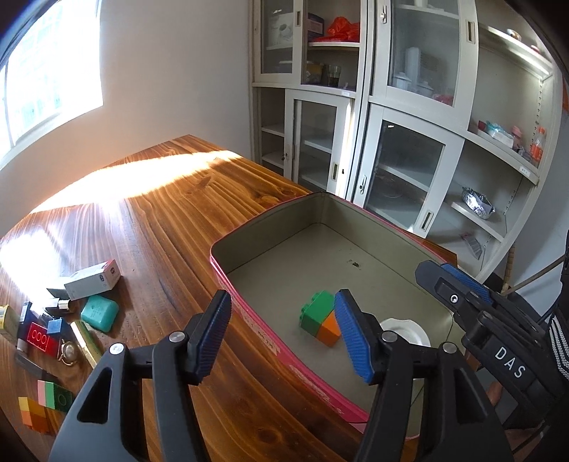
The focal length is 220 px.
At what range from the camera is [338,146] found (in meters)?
0.993

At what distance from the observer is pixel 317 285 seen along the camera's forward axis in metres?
0.235

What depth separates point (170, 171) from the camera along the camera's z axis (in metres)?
0.459

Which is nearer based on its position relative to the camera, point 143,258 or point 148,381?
point 148,381

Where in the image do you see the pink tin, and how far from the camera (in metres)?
(249, 313), 0.153 metres

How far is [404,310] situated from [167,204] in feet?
1.304

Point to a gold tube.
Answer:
(85, 343)

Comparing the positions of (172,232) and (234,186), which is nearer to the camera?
(172,232)

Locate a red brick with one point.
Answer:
(39, 336)

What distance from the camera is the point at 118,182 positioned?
434 millimetres

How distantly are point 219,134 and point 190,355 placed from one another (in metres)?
1.478

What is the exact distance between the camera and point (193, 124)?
3.729ft

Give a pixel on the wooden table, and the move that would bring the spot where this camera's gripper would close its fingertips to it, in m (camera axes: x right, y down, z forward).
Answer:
(160, 227), offset (-0.188, -0.049, 0.174)

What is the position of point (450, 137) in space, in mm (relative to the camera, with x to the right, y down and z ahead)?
(616, -364, 555)

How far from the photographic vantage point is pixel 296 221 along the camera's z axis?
0.283 metres

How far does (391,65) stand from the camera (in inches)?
22.99

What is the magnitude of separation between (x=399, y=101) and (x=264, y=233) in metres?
0.819

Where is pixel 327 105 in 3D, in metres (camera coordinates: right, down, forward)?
(0.229, -0.652, 0.923)

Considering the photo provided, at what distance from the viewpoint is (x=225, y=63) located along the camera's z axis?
39.65 inches

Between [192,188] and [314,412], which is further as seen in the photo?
[192,188]

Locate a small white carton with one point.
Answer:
(92, 279)
